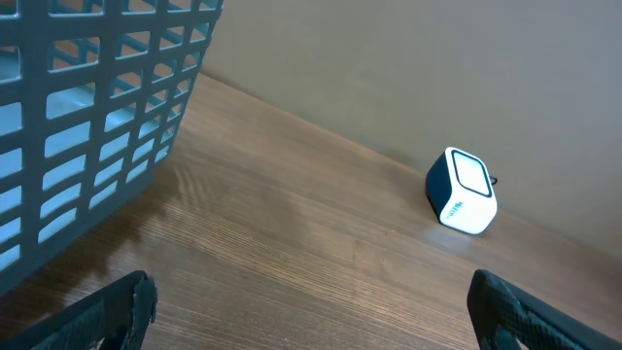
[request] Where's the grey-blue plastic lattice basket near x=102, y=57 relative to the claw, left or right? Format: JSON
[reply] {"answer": "left"}
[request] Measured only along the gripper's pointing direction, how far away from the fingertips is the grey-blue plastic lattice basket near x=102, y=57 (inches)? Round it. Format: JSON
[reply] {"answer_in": 3}
